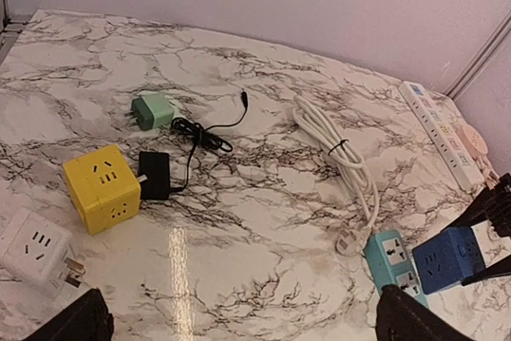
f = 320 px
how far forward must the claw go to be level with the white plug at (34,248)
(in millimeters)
98
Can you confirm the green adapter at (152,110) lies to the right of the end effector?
No.
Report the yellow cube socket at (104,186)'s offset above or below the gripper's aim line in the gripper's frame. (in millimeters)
63 down
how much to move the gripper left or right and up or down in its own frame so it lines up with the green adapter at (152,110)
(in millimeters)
111 left, 39 down
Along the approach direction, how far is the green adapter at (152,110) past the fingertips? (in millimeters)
310
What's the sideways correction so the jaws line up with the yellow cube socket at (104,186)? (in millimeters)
125 left
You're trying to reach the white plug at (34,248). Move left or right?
left
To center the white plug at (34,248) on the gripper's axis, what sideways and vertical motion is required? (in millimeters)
169 left, 81 down
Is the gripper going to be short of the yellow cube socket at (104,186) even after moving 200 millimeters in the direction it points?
No.
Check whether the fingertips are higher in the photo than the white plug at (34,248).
No.
